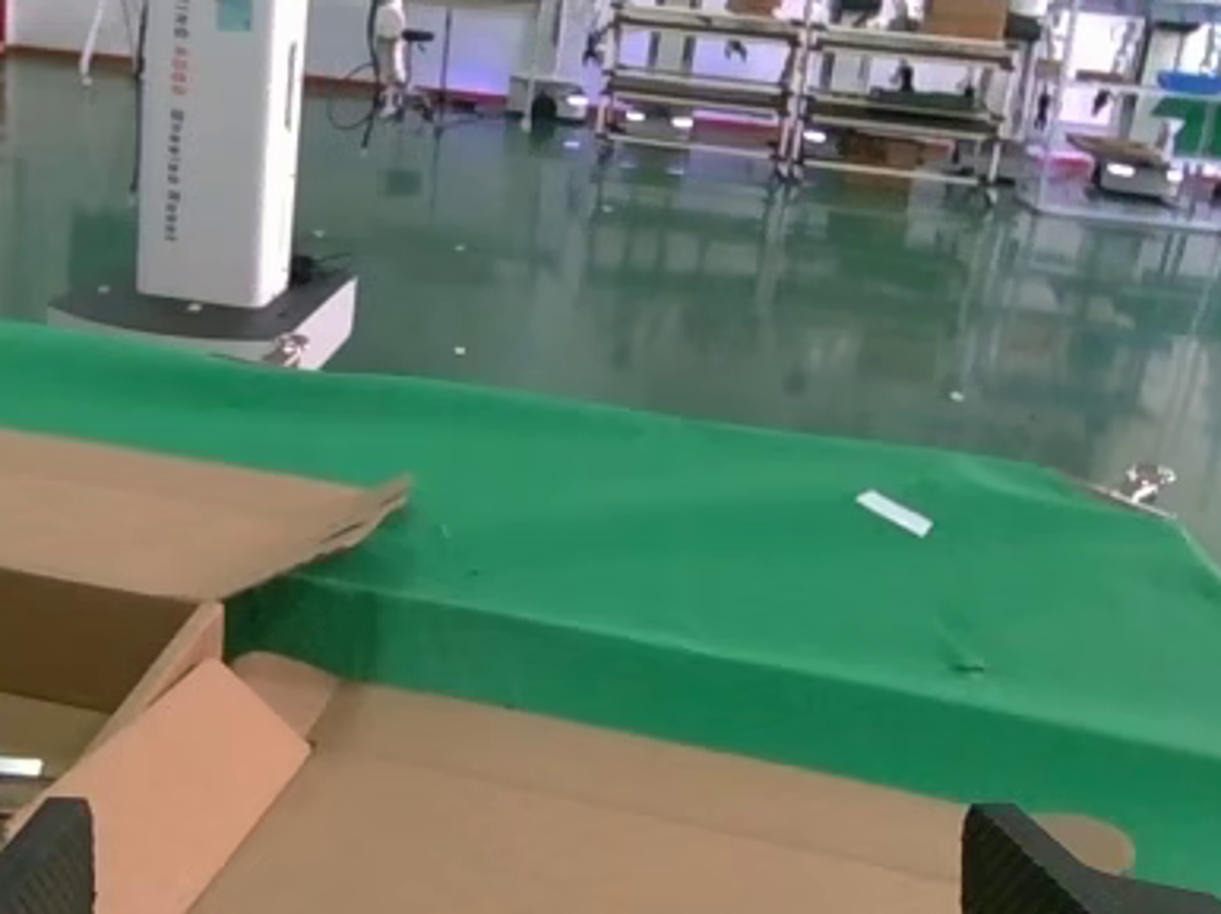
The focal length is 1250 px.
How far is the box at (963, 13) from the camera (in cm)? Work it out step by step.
Physical size ≈ 35.3 cm
Endpoints: (926, 9), (1005, 18)
Size in pixels = √((1005 - 926)² + (18 - 9)²) = 80 px
Depth = focal length · physical size / size in pixels = 1250 · 35.3 / 80 = 551.6 cm
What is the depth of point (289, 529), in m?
0.56
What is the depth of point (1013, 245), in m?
5.03
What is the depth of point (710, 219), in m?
5.04
